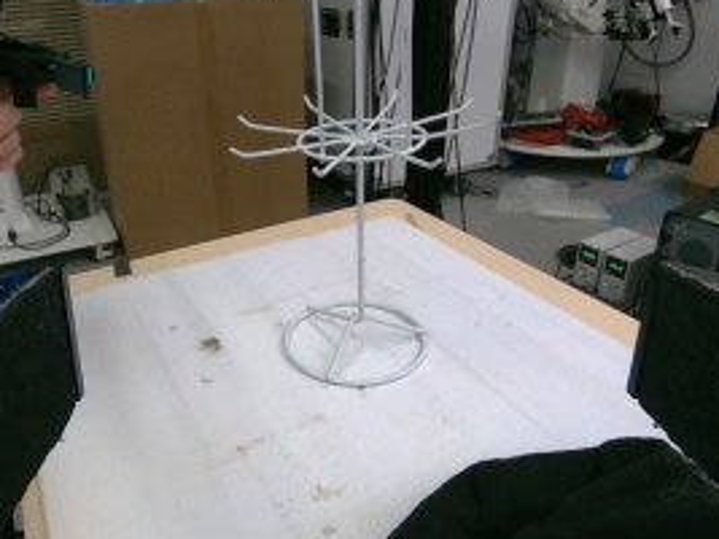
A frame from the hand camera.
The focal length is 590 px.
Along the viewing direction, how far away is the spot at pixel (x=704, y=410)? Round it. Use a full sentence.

Measured from the camera, the spot at pixel (x=704, y=410) is 8 centimeters away.

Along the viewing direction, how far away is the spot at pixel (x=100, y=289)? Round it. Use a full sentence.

Measured from the camera, the spot at pixel (x=100, y=289) is 65 centimeters away.

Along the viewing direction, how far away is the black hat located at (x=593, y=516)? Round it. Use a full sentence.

Measured from the camera, the black hat located at (x=593, y=516) is 29 centimeters away.

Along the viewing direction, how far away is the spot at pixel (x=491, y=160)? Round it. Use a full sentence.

Measured from the camera, the spot at pixel (x=491, y=160) is 279 centimeters away.

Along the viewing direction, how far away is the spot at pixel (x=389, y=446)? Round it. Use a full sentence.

Measured from the camera, the spot at pixel (x=389, y=446) is 45 centimeters away.

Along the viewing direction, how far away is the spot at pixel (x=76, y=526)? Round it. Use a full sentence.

Measured from the camera, the spot at pixel (x=76, y=526) is 37 centimeters away.

